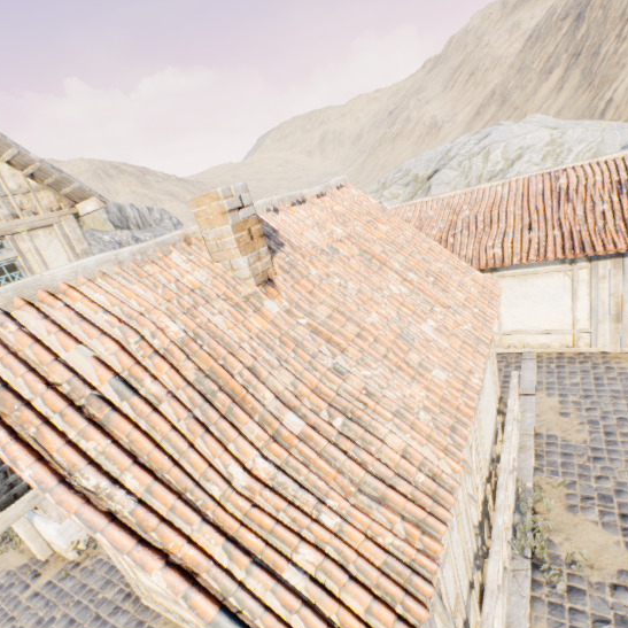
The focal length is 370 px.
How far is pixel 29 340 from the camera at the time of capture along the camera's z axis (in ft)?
9.83

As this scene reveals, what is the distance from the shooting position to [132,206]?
1945 inches

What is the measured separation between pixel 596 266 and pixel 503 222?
2.55 m

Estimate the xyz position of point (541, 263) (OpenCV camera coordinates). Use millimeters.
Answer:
(5910, -1292, 9454)

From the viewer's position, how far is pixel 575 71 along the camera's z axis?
42628mm

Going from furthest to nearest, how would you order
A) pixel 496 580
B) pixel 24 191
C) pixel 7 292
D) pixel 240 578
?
pixel 24 191 > pixel 496 580 > pixel 7 292 > pixel 240 578

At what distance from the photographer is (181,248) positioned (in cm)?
464

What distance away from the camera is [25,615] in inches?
283

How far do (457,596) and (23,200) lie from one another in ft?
34.7

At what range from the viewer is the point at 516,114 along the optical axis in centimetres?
4859

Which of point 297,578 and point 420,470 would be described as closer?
point 297,578

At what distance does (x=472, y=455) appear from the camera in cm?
514

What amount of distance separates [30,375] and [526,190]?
40.6ft

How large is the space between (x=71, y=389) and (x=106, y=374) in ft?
0.83

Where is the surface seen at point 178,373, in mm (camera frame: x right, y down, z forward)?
(-1209, 542, 3303)

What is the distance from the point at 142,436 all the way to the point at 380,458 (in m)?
2.19

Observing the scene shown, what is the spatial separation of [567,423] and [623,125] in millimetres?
23983

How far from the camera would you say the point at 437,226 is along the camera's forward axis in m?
11.6

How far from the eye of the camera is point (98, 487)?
2.49m

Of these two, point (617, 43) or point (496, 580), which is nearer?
point (496, 580)

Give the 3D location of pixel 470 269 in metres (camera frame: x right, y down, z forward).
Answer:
(3.40, -0.95, 7.94)

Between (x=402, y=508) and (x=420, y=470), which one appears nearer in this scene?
(x=402, y=508)

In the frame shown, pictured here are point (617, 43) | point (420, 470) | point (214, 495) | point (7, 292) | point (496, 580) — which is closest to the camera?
point (214, 495)
